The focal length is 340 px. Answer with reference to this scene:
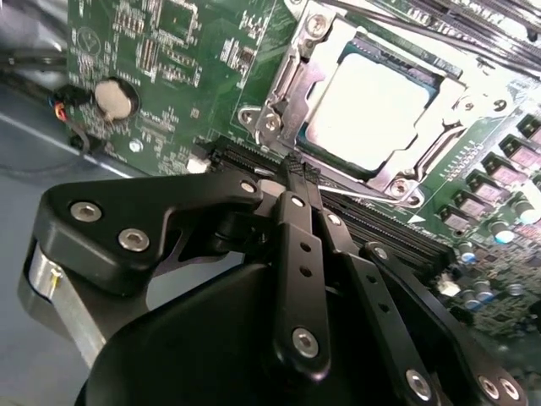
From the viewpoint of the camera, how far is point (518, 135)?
142 mm

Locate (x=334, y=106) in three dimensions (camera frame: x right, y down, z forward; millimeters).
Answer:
(28, -41, 145)

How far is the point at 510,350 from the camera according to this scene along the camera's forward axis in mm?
211

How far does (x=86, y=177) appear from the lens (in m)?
0.184

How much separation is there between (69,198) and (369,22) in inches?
4.77

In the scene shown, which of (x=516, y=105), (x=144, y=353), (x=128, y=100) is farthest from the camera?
(x=128, y=100)

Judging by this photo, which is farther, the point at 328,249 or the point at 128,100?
the point at 128,100

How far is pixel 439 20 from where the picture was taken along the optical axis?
12.4cm

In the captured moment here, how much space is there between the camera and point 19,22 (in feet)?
0.591

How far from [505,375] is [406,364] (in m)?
0.036

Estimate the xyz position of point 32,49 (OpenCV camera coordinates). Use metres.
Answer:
(-0.130, -0.083, 0.182)

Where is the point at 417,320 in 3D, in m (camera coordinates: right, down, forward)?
(0.043, 0.034, 0.096)

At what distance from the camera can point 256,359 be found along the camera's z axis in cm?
6.3

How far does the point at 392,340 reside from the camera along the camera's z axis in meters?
0.072

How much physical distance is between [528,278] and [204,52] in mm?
207

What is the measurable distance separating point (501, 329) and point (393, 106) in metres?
0.169

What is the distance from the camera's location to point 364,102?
0.141 metres

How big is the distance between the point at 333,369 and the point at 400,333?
19 mm

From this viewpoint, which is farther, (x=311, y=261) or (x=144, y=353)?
(x=311, y=261)

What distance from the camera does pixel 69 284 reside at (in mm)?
66

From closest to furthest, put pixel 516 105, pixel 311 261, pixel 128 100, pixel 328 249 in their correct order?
pixel 311 261, pixel 328 249, pixel 516 105, pixel 128 100

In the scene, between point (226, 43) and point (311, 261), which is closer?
point (311, 261)

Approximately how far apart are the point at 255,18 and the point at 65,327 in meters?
0.130
